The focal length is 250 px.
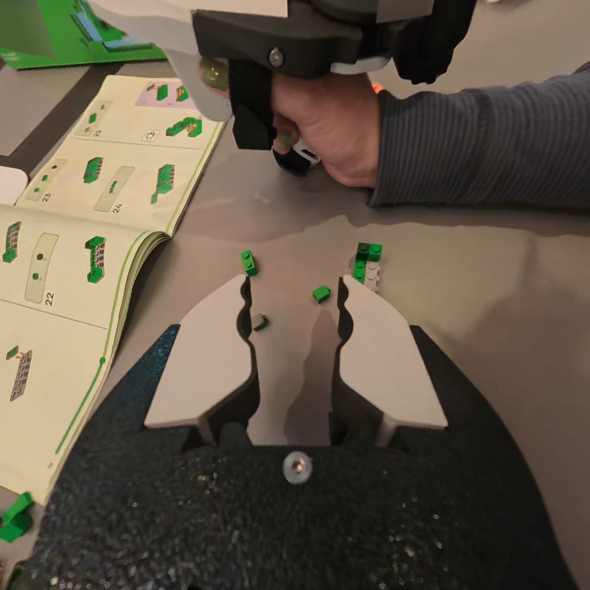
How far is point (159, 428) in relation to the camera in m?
0.060

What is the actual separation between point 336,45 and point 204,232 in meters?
0.149

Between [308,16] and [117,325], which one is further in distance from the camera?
[117,325]

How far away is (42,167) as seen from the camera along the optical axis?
0.256m

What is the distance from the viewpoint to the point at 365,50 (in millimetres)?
120

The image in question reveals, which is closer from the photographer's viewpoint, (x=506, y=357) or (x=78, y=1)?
(x=506, y=357)

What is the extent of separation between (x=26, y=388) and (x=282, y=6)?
27.5 centimetres

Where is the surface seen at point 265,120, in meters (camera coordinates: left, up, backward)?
(0.017, 0.099, -0.141)

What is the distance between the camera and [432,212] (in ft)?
0.622

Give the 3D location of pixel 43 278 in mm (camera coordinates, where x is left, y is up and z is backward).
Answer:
(192, 12, -189)

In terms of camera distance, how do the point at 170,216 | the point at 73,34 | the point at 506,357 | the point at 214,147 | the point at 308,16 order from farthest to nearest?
the point at 73,34 > the point at 214,147 > the point at 170,216 > the point at 506,357 > the point at 308,16

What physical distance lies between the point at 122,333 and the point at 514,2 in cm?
50.2

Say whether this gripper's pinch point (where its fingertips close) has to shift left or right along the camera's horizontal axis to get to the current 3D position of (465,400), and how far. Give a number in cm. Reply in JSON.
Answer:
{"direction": "right", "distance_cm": 4.6}

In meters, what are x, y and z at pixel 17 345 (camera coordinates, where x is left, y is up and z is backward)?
(0.211, -0.039, -0.188)

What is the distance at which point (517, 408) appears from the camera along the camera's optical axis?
5.50 inches

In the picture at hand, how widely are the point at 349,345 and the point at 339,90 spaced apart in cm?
14.2

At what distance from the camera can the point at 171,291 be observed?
0.631ft

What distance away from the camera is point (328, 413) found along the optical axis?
0.491ft

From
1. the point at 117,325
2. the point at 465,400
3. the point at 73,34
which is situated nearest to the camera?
the point at 465,400

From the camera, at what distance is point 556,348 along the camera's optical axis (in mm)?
147

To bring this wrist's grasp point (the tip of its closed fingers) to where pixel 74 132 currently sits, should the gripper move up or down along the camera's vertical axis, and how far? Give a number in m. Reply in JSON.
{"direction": "up", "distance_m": 0.170}

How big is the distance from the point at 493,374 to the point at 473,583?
14.3 cm

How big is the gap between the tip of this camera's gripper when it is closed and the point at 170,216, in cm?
14.2

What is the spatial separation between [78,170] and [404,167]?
1.000ft

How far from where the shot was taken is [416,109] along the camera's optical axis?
0.488ft

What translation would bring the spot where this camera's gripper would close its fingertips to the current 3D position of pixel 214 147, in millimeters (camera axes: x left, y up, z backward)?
(79, 135, -97)

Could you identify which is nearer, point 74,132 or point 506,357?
point 506,357
